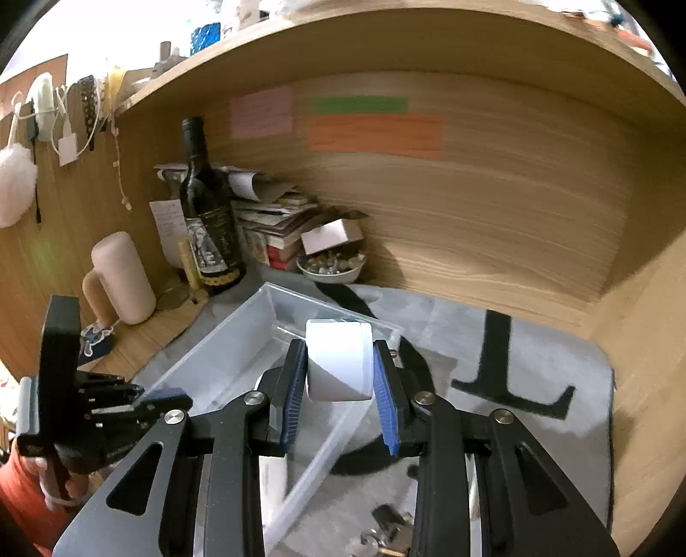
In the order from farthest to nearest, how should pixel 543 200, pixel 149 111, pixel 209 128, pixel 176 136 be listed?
pixel 209 128 > pixel 176 136 > pixel 149 111 > pixel 543 200

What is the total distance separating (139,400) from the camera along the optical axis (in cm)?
17.2

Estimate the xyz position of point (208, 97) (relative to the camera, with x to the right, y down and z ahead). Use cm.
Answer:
(-23.1, -34.1, 35.0)

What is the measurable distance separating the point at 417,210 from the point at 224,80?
13.40 inches

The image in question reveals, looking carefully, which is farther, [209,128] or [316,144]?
[209,128]

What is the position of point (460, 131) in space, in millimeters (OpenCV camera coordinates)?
(168, -207, 284)

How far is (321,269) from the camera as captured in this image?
388 millimetres

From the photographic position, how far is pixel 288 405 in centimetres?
7.8

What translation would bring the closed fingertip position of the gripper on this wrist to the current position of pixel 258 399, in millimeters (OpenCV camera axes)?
(-26, 0, -53)

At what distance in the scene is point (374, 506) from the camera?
0.166m

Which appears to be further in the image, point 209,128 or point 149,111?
point 209,128

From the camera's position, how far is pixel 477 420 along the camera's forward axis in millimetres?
67

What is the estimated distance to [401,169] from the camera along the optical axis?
35.5 centimetres

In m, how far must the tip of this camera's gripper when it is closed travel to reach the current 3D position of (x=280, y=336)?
0.217

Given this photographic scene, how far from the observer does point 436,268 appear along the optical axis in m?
0.413

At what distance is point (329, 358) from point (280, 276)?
0.308m

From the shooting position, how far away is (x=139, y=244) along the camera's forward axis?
1.283 feet

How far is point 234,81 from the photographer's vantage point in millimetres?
274

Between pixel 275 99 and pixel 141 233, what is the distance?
34.3 centimetres

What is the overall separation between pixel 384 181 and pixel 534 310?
0.331 m

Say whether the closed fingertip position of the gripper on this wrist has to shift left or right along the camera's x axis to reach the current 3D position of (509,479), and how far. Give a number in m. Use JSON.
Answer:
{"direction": "right", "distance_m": 0.042}

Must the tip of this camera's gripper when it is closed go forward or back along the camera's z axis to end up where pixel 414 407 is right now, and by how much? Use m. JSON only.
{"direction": "back", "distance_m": 0.053}

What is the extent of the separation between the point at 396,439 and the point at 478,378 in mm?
259

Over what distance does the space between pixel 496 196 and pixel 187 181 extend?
42.6cm

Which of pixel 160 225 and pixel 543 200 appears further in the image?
pixel 160 225

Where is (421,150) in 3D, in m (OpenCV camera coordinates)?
(0.120, -0.190, 0.325)

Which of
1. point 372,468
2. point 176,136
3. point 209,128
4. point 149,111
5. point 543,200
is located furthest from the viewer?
point 209,128
